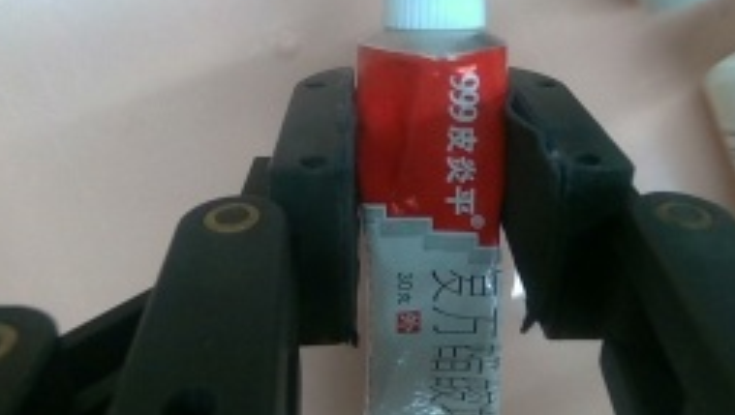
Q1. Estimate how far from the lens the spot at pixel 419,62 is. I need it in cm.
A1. 8.6 cm

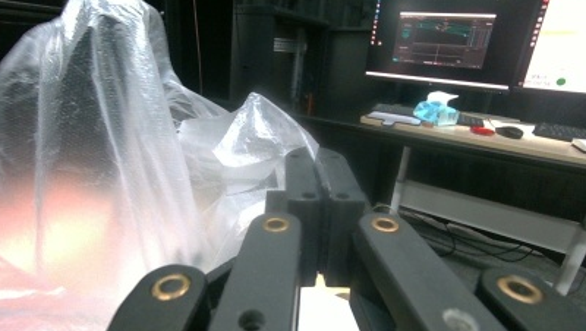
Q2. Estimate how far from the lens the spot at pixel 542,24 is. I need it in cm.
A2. 121.0 cm

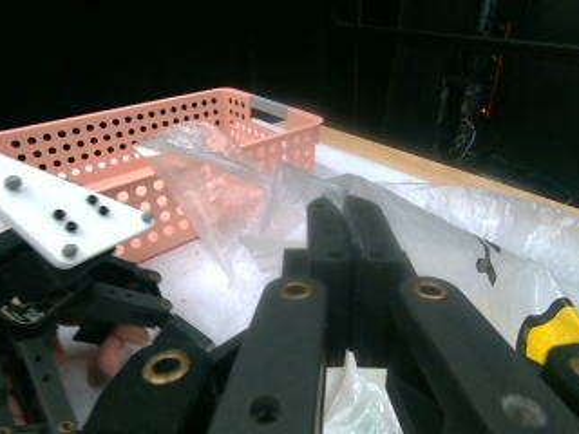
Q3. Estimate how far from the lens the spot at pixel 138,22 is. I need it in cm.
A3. 101.5 cm

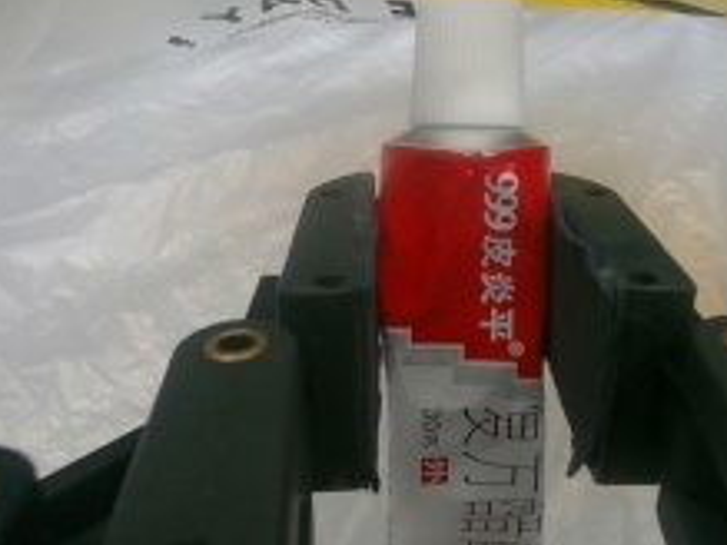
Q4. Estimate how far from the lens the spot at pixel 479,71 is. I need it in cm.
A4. 9.9 cm

